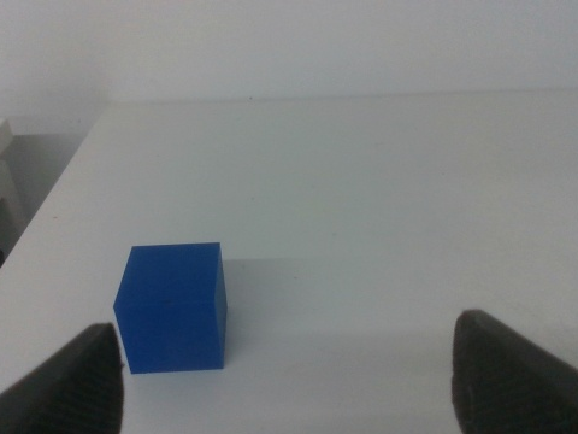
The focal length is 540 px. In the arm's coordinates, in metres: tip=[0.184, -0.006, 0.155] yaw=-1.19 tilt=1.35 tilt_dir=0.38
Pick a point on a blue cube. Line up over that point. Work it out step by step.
Blue cube: at (170, 306)
Going straight down, the gripper lands: below the image
Gap right in the image ≈ -0.056 m
Gap up in the image ≈ 0.117 m
Image right, in the arm's axes = (cos(yaw), sin(yaw)) = (cos(-1.19), sin(-1.19)) = (0.372, -0.928)
Image up, in the arm's axes = (-sin(yaw), cos(yaw)) = (0.928, 0.372)
Move = gap right * image right + gap up * image up = -0.056 * (0.372, -0.928) + 0.117 * (0.928, 0.372) = (0.088, 0.095) m
Target = tip + move = (0.184, -0.006) + (0.088, 0.095) = (0.272, 0.089) m
Length of the move = sqrt(0.088^2 + 0.095^2) = 0.129 m
Lined up to begin with (within 0.02 m)? 0.129 >= 0.02, so no
